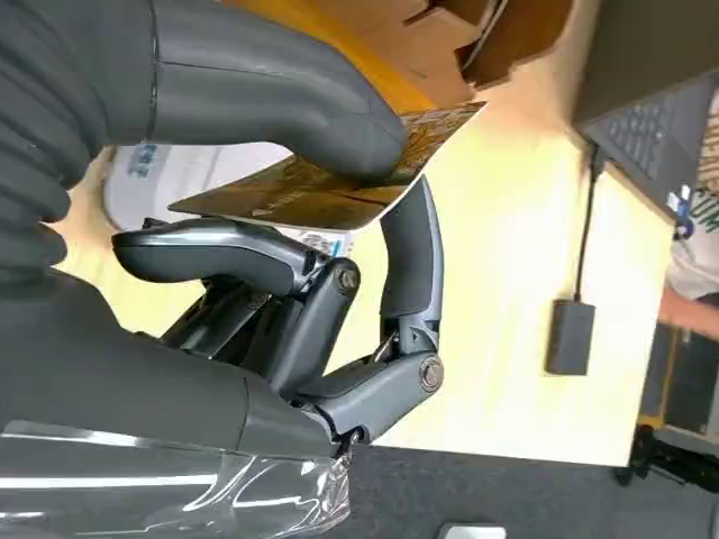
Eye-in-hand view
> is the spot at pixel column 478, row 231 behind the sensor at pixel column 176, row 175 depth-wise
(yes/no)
yes
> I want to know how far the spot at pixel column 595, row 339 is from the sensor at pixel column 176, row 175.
0.429 meters or so.
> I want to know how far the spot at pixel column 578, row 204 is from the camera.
Depth: 0.456 meters.
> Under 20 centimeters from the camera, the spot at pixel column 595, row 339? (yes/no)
no
